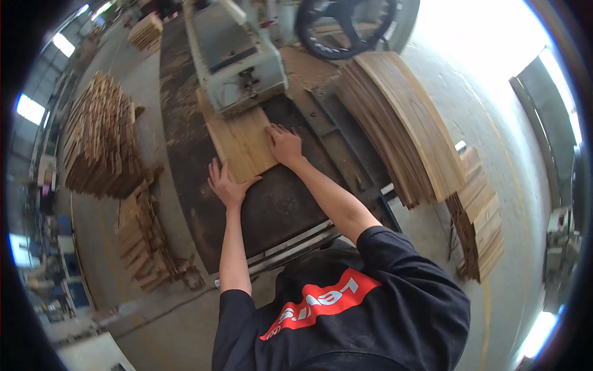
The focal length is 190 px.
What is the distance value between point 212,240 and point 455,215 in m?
1.75

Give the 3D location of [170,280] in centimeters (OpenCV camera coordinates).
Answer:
(-98.4, 71.6, 112.8)

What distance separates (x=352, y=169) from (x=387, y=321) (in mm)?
482

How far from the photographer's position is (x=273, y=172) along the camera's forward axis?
62.0 centimetres

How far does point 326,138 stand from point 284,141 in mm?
148

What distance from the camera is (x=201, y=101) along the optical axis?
2.183ft

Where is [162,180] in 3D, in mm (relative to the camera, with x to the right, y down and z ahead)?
(-1368, -92, 1602)

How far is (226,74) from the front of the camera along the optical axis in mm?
442

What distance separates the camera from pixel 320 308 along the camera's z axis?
0.819 feet

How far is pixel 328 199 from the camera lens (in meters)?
0.44

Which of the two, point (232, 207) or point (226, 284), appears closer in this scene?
point (226, 284)

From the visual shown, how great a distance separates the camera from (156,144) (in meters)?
1.62

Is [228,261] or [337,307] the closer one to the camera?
[337,307]

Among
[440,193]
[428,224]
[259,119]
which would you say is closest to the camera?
[440,193]

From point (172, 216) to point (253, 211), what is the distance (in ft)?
5.07

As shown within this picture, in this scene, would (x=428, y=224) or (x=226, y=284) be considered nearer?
(x=226, y=284)

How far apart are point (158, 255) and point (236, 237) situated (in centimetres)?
123.1

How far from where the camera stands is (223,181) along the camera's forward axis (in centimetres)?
56.1

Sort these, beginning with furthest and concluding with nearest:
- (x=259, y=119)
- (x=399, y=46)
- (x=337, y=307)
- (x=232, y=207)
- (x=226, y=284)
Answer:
1. (x=399, y=46)
2. (x=259, y=119)
3. (x=232, y=207)
4. (x=226, y=284)
5. (x=337, y=307)

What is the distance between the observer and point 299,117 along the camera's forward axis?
2.055 ft

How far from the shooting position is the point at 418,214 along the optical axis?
137.6 centimetres

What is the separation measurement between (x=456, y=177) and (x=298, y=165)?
0.47 meters

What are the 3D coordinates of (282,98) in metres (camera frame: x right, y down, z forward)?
(-0.049, -0.334, 0.641)
